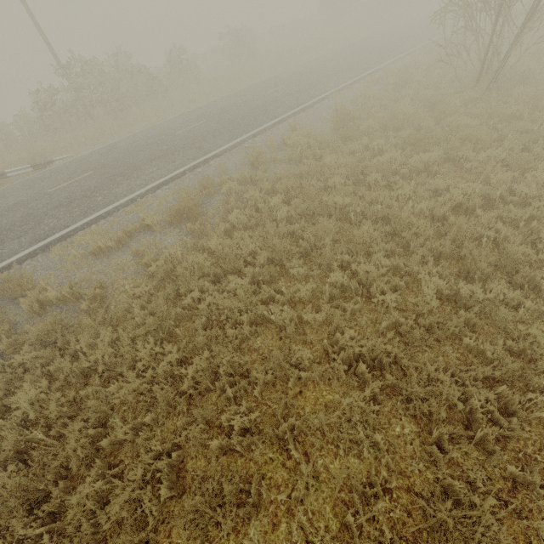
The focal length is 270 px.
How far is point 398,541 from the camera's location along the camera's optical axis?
9.31 feet

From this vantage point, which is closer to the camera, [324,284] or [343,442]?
[343,442]

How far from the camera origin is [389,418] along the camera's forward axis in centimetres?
363

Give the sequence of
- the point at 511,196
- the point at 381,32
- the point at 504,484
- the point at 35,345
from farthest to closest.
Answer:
the point at 381,32, the point at 511,196, the point at 35,345, the point at 504,484

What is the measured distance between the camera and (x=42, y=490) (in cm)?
362

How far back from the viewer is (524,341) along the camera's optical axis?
386 cm

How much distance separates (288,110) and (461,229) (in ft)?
34.4

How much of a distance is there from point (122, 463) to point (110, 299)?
344 cm

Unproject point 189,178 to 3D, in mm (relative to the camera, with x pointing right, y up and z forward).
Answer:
(-2966, 3361, 9734)

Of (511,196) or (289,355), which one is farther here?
(511,196)

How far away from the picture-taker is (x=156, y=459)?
373 centimetres

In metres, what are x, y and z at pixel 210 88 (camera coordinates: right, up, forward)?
(-4.30, 12.78, 18.98)

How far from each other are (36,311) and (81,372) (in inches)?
86.9

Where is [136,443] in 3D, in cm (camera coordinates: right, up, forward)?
(-197, -249, 396)

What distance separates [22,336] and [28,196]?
770 cm

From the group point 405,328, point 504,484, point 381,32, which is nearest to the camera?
point 504,484

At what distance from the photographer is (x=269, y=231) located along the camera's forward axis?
5.89 metres

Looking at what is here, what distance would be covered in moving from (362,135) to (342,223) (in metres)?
5.38

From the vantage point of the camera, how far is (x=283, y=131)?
451 inches

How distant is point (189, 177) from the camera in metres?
9.76

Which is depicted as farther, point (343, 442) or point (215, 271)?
point (215, 271)

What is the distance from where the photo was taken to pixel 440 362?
3.85 metres
